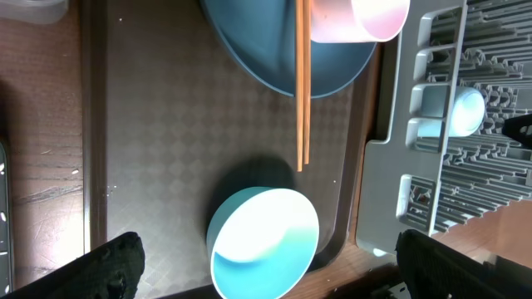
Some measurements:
Query: If the picture were reflected across its vertical centre line, is the light blue cup seen at [263, 232] then to the left or right of the pinkish-white cup seen at [350, 21]?
Result: right
Query: Panning a tight window horizontally from the light blue cup seen at [263, 232] toward the pinkish-white cup seen at [350, 21]: is that a pan to the right or left?
Result: right
